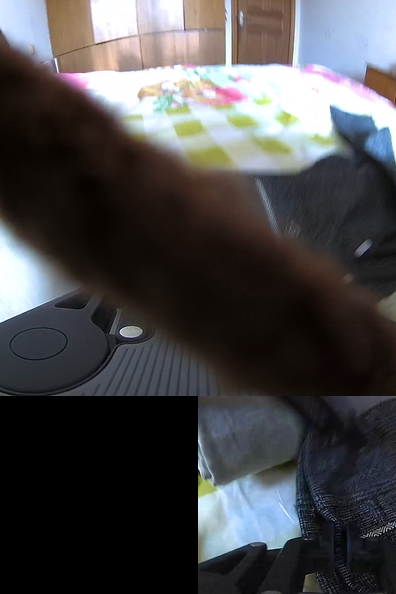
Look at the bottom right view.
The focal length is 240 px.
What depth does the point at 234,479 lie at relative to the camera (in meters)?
0.180

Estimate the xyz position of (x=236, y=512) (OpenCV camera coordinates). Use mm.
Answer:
(-48, 14, 184)

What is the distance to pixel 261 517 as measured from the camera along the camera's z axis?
18.2cm

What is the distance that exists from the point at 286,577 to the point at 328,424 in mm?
87

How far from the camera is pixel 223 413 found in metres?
0.158

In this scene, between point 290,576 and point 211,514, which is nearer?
point 290,576

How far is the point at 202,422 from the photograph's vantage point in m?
0.152

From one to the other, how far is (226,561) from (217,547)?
0.095m

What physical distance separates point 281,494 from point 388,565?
0.428ft

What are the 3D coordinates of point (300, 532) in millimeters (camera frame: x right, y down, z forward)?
(2, 28, 174)

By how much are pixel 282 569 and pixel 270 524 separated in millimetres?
106

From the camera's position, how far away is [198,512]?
0.182 metres

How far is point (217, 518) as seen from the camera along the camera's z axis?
180 millimetres

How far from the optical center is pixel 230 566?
0.078 metres

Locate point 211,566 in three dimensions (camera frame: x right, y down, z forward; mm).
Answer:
(-30, 24, 76)

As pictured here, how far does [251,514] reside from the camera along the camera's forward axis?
0.601 ft

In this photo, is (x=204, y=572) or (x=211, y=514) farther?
(x=211, y=514)

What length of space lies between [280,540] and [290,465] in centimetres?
7.0

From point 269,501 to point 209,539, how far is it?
2.24 inches

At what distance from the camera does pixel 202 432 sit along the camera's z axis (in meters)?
0.152
